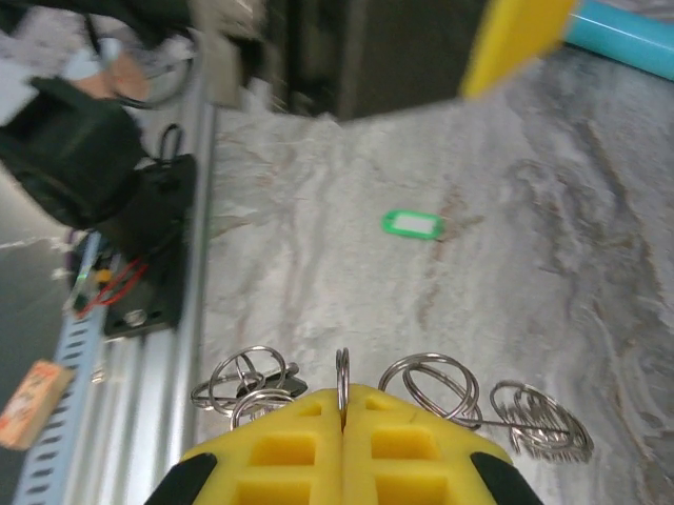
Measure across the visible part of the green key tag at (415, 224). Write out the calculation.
True size ≈ 4.8 cm
Endpoints: (383, 219), (443, 229)
Size in pixels = √((443 − 383)² + (229 − 219)²) = 61 px
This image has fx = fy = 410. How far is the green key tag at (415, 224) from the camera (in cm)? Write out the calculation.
Distance = focal length × true size / size in pixels = 410 × 4.8 / 61 = 32.3 cm
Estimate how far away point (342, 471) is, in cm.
6.1
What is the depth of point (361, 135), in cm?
39.3
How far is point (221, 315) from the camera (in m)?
0.326
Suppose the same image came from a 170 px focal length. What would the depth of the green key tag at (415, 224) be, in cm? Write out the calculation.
Distance = focal length × true size / size in pixels = 170 × 4.8 / 61 = 13.4 cm
